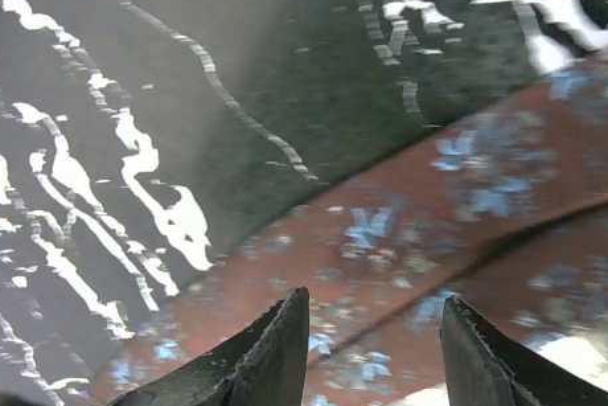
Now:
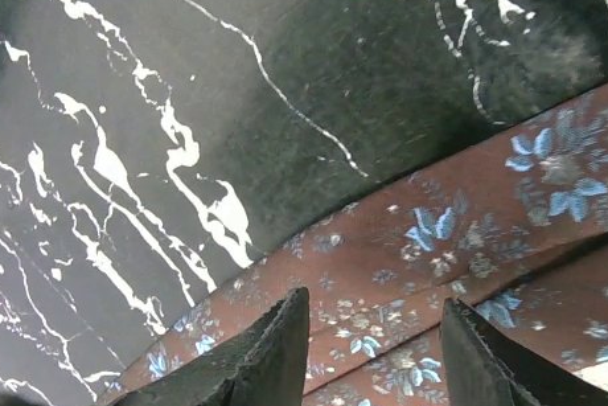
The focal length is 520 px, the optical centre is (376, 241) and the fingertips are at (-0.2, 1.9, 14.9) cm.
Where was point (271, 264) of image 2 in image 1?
[228, 266]
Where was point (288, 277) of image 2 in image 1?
[244, 278]
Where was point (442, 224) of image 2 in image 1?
[381, 222]
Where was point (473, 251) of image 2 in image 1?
[411, 248]
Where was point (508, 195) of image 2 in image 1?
[439, 193]
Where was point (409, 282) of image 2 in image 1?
[354, 279]
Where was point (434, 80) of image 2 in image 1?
[370, 86]
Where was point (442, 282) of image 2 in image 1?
[385, 278]
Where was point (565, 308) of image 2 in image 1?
[496, 299]
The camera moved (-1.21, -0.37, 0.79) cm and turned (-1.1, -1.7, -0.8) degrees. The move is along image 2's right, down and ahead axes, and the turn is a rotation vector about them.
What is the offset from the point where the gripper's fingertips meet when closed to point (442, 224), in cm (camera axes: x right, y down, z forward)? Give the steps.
Match in image 1: (381, 222)
Lens distortion: small
With the camera's turn undone = (381, 222) rotated by (1.1, 1.7, 0.8) degrees = (397, 212)
Disparity in x = 397 − 442 = -45 px
Pixels from centre = 397 − 376 = 21 px
Depth = (focal length × move right − pixels from centre × move ahead) / disparity = (520 × (-1.21) − 21 × 0.79) / (-45) = (-629.2 − 16.59) / (-45) = -645.79 / (-45) = 14.4 cm
Right of the camera = (x − centre x) × depth / focal length = (442 − 376) × 14.4 / 520 = 1.8 cm
Down from the camera = (y − centre y) × depth / focal length = (224 − 241) × 14.4 / 520 = -0.5 cm
Offset = (right, down, depth) − fingertips = (1.8, -0.5, 14.4) − (-0.2, 1.9, 14.9) = (2.0, -2.4, -0.5) cm
Would the fingertips close on that exact spot? no
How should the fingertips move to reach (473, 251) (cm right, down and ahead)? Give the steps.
Match in image 1: (411, 248)
Lens distortion: small
With the camera's turn undone = (411, 248) rotated by (1.1, 1.7, 0.8) degrees = (426, 239)
Disparity in x = 426 − 473 = -47 px
Pixels from centre = 426 − 376 = 50 px
Depth = (focal length × move right − pixels from centre × move ahead) / disparity = (520 × (-1.21) − 50 × 0.79) / (-47) = (-629.2 − 39.5) / (-47) = -668.7 / (-47) = 14.2 cm
Right of the camera = (x − centre x) × depth / focal length = (473 − 376) × 14.2 / 520 = 2.6 cm
Down from the camera = (y − centre y) × depth / focal length = (251 − 241) × 14.2 / 520 = 0.3 cm
Offset = (right, down, depth) − fingertips = (2.6, 0.3, 14.2) − (-0.2, 1.9, 14.9) = (2.8, -1.6, -0.7) cm
Would the fingertips close on that exact spot? maybe
